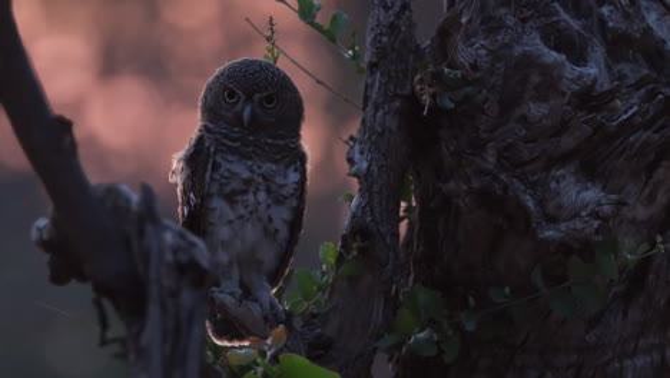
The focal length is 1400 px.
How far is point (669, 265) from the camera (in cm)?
75.4
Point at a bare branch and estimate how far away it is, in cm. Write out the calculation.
Location: (305, 69)
Edges: (245, 19), (361, 109)
Span in pixels = √((361 − 245)² + (109 − 19)²) = 147 px
True span ≈ 8.4 cm
Distance = focal length × true span / span in pixels = 1400 × 8.4 / 147 = 80.0 cm
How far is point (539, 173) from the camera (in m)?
0.72
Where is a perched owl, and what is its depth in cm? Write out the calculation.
Location: (245, 179)
Edges: (239, 337), (248, 59)
Span in pixels = √((248 − 239)² + (337 − 59)²) = 278 px
True span ≈ 18.3 cm
Distance = focal length × true span / span in pixels = 1400 × 18.3 / 278 = 92.2 cm
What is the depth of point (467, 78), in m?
0.73
